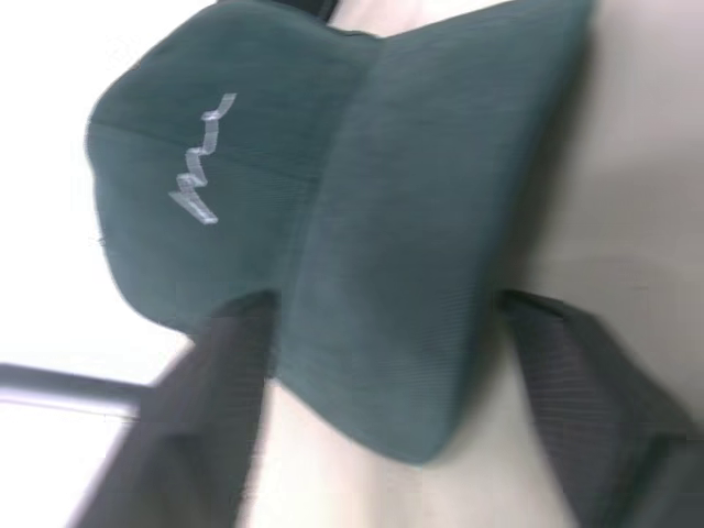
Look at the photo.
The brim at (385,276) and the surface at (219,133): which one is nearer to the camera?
It's the brim at (385,276).
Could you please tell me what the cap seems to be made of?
It seems to be made of fabric.
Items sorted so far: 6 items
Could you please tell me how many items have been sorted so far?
So far, 6 items have been sorted.
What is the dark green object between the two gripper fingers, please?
It is a baseball cap.
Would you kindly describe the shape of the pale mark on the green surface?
A zigzag line
